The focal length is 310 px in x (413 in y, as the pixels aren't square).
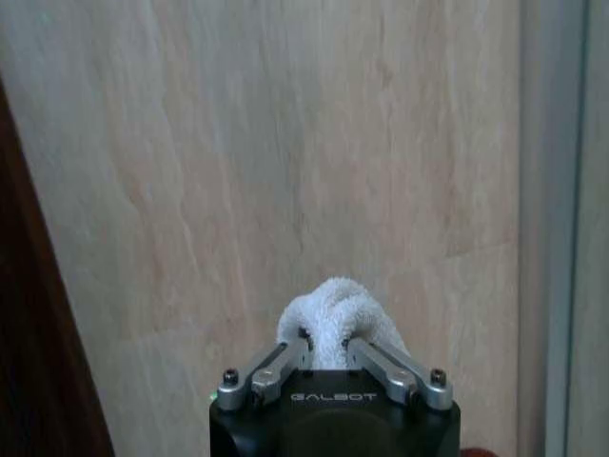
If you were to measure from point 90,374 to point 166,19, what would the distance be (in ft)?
1.144

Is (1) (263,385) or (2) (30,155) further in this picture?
(2) (30,155)

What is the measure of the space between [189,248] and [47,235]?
0.166 meters

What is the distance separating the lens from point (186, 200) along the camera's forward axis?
0.368m

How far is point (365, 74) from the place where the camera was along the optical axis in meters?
0.355

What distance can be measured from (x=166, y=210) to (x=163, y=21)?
0.158m

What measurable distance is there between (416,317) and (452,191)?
130 mm

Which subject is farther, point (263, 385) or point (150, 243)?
point (150, 243)

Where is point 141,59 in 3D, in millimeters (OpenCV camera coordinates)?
(-185, -142, 337)

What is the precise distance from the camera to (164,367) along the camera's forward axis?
408 millimetres

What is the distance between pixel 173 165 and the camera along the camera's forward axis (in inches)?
14.25

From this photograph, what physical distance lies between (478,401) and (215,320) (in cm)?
37.1

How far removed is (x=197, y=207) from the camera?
1.213 feet

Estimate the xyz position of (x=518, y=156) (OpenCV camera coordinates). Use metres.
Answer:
(0.258, -0.069, 0.377)

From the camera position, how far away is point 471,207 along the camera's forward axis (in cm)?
38.9

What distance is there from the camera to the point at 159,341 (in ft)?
1.316

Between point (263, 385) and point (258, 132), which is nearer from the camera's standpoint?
point (263, 385)

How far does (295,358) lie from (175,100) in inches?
11.48

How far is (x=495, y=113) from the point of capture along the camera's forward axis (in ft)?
1.206

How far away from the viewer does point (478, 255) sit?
400mm

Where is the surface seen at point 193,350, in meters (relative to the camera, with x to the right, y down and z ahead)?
(-0.152, 0.118, 0.403)
